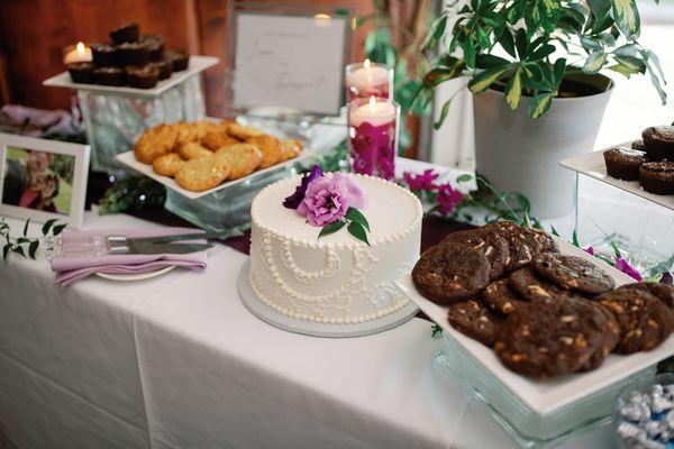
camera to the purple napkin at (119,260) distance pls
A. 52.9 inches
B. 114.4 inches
A.
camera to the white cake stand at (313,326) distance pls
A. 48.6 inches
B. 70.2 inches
A.
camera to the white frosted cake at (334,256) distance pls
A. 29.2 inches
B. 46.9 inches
B.
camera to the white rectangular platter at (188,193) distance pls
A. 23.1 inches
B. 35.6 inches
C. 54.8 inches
C.
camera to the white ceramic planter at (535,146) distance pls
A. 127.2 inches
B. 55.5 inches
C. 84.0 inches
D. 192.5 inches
B.
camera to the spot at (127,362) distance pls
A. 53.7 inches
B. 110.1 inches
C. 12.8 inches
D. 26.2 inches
A.
